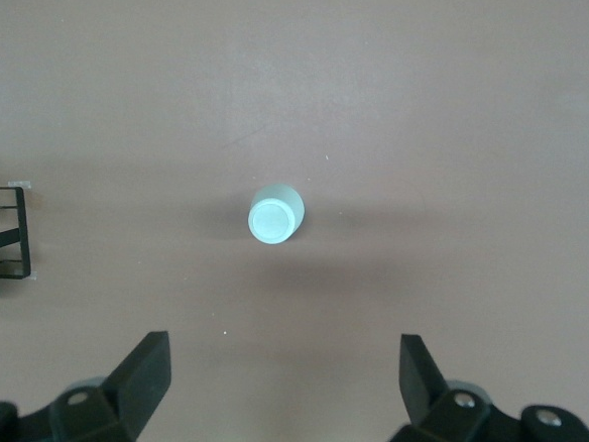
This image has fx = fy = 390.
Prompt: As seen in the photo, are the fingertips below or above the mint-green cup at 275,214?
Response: below

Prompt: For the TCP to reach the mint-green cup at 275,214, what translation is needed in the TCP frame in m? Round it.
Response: left by 0.03, then up by 0.01, then forward by 0.31

